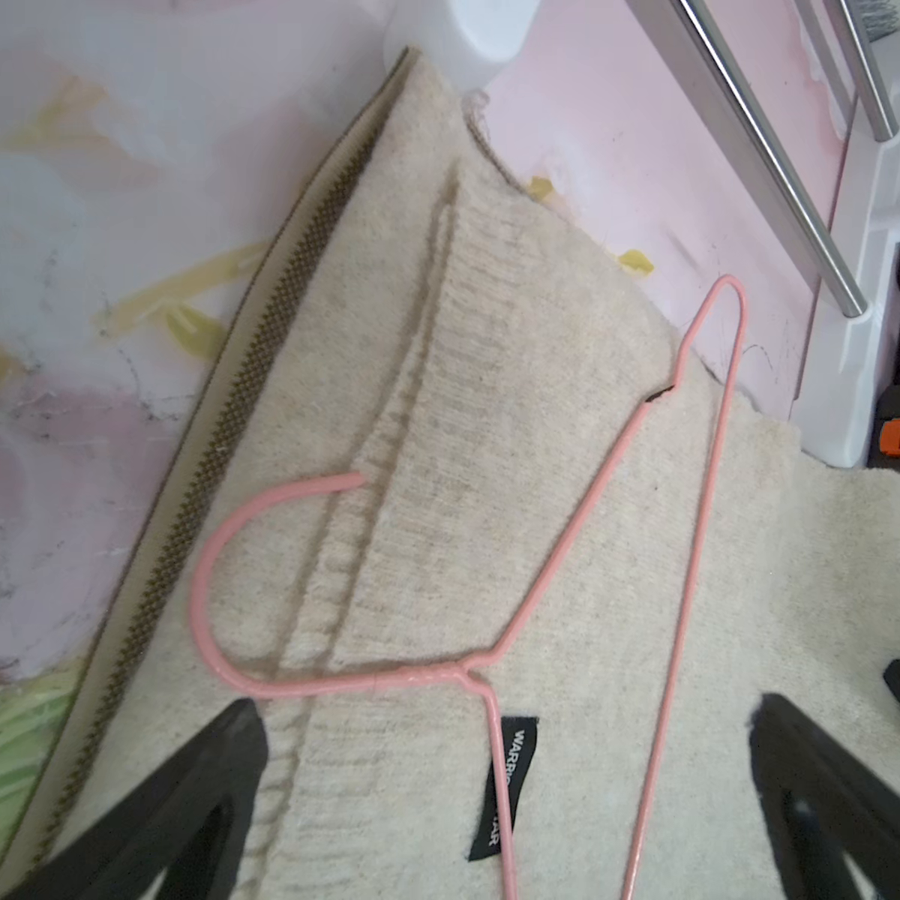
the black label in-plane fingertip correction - right: 0.4 centimeters, down: 9.4 centimeters
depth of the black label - 19.6 centimeters
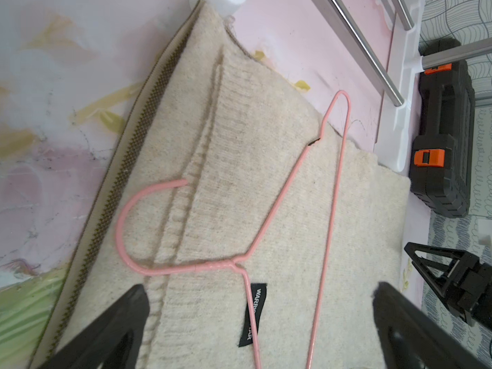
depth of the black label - 21.0 centimeters
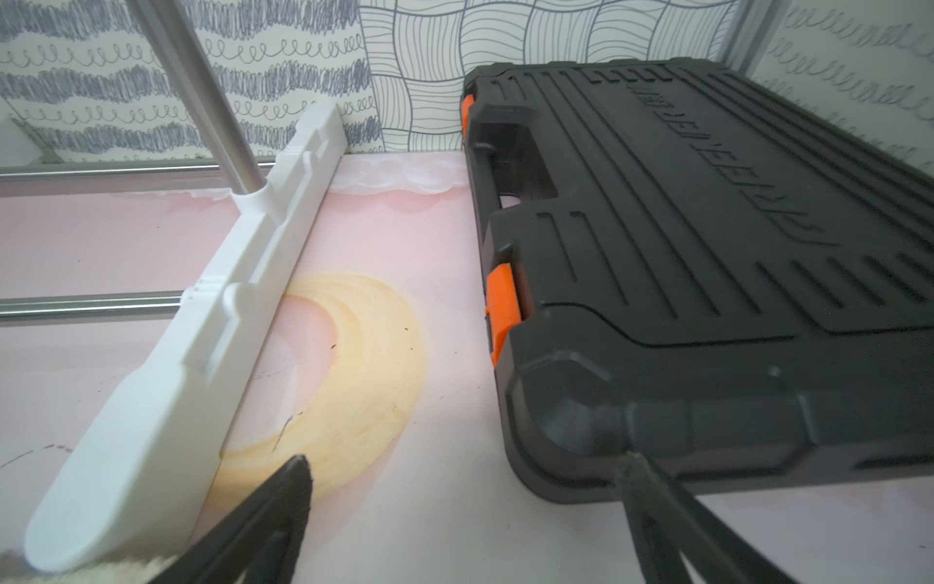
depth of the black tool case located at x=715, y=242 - 16.0 centimeters
